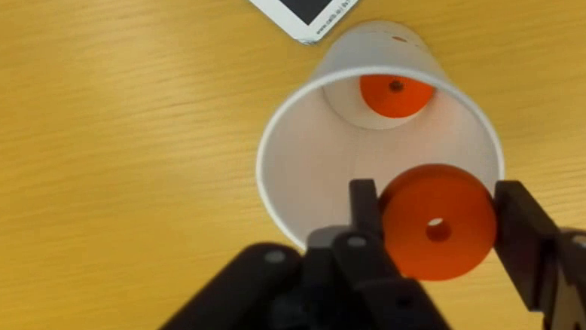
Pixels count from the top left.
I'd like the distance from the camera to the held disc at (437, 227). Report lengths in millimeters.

167

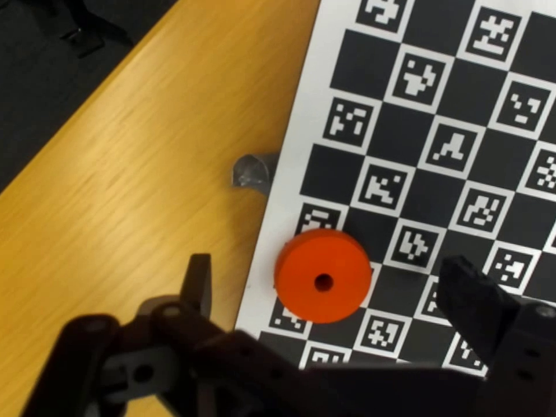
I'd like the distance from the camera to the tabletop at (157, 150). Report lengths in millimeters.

179

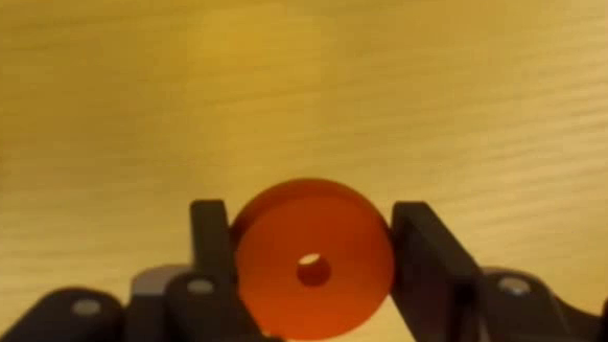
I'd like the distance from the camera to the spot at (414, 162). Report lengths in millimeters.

247

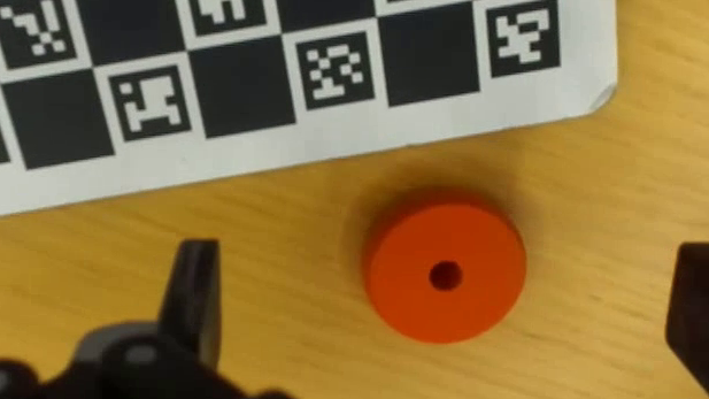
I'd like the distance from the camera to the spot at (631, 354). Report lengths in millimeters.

220

